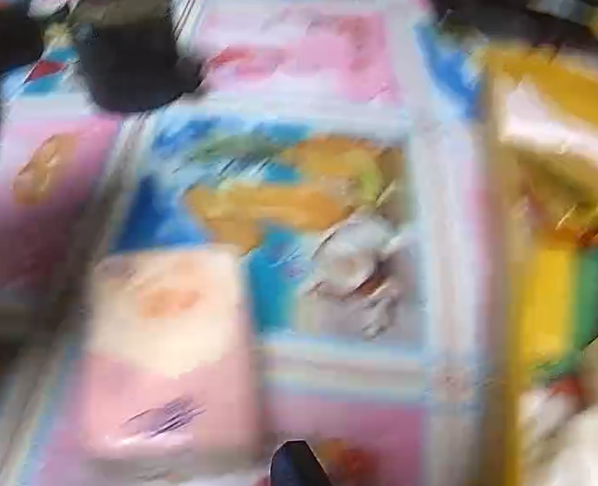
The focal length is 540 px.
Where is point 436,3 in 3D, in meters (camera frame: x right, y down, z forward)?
(0.118, -0.184, 0.386)

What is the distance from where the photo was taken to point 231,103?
0.292 m

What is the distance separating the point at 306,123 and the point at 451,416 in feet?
0.541

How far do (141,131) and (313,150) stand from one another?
9.0 cm

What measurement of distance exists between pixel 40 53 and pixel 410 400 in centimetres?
16.7

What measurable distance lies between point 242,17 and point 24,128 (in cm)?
17.6

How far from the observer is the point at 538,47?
345mm

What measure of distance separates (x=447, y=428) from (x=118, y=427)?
0.114m

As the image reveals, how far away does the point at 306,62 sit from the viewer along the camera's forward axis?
0.324 metres

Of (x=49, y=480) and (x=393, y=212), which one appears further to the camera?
(x=393, y=212)

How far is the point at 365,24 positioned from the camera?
0.365 metres

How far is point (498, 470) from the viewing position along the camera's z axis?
5.42 inches

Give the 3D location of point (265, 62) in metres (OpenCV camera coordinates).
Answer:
(-0.015, -0.110, 0.322)

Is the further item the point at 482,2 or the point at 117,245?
the point at 482,2

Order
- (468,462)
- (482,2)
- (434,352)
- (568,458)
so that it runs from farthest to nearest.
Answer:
(482,2) > (434,352) > (468,462) > (568,458)

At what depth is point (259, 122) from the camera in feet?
0.924

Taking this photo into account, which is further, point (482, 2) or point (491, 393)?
point (482, 2)

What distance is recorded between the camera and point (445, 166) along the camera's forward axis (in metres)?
0.269

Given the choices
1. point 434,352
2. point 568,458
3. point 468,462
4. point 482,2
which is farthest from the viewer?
point 482,2

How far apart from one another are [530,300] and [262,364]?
0.340 ft

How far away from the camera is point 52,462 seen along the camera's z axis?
158 millimetres

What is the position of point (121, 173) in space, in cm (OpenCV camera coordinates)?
(-8.5, -3.5, 25.3)

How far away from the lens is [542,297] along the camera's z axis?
18.8cm
